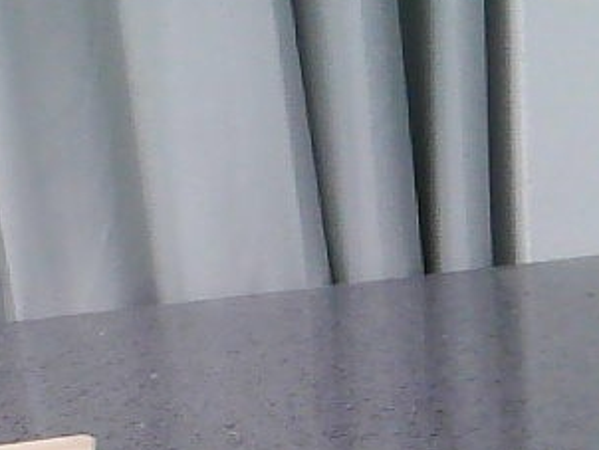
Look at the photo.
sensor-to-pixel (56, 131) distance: 72.2 centimetres
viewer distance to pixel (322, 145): 75.1 centimetres
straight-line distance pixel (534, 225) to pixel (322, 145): 17.1 centimetres
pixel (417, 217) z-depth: 77.3 centimetres
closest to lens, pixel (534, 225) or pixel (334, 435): Pixel (334, 435)
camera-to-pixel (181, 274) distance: 76.6 centimetres
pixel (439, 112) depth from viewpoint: 75.5 centimetres
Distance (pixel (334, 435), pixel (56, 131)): 36.6 centimetres
